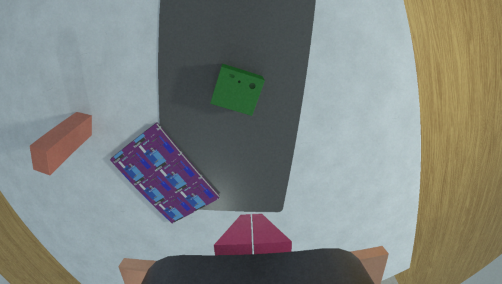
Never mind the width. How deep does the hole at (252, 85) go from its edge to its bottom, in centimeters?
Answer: 0.5 cm
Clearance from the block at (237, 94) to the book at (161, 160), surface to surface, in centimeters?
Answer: 11.4 cm
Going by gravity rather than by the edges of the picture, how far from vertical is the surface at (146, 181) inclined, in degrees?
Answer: 90°
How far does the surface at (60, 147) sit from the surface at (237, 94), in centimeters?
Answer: 31.6 cm
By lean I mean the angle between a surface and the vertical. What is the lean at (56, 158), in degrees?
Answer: 0°
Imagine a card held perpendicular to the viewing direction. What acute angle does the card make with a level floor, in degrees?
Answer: 26°
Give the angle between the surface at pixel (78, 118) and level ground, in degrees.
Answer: 90°
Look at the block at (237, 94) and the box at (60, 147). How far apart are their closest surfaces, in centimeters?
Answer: 25.2 cm
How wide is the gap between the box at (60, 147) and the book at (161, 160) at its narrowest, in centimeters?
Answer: 6.4 cm
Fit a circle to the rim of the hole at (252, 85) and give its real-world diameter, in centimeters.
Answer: 1.1 cm
